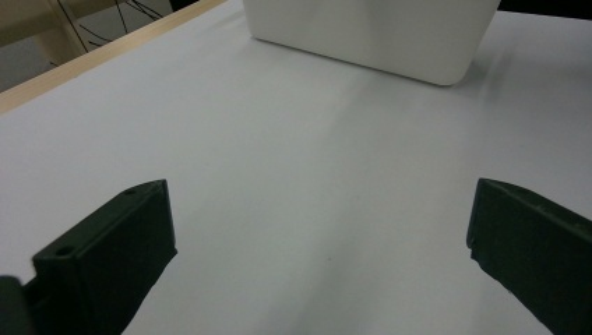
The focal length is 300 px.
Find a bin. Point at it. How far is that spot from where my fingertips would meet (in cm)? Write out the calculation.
Where the fingertips would meet: at (322, 187), depth ~ 11.4 cm
Bin: at (369, 35), depth ~ 30.8 cm
Ahead = object depth - fingertip depth = 30.8 - 11.4 = 19.4 cm
Right of the fingertips ~ 6.5 cm
Down from the fingertips ~ -14.2 cm
Distance = sqrt(ahead**2 + right**2 + down**2) = sqrt(19.4**2 + 6.5**2 + (-14.2)**2) = 24.9 cm
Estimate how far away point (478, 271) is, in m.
0.181
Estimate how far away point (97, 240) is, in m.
0.060
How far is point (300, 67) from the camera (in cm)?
34.9
